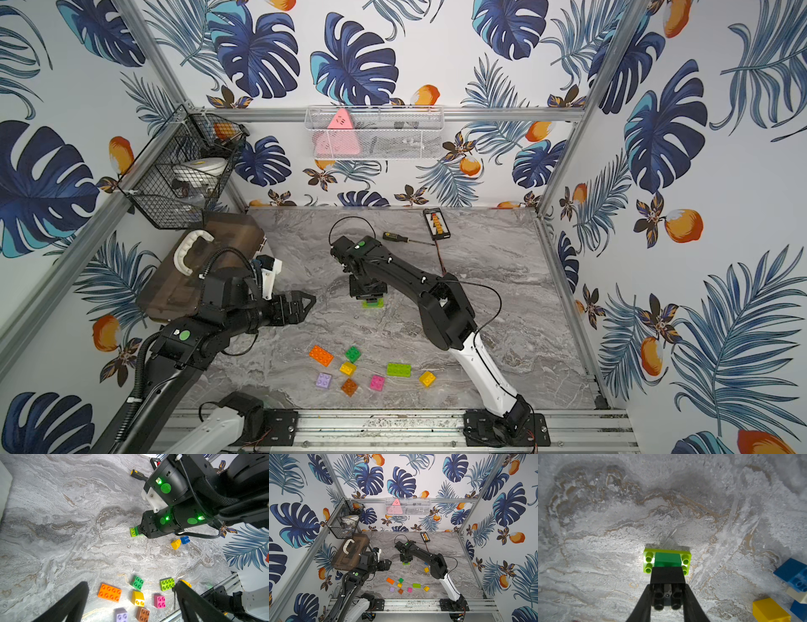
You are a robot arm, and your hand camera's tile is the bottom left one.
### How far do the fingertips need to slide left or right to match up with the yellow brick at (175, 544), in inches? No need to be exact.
right by 7

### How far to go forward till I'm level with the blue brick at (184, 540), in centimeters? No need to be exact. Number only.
32

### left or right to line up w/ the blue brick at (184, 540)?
right

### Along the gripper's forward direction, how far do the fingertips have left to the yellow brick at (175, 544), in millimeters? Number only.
285

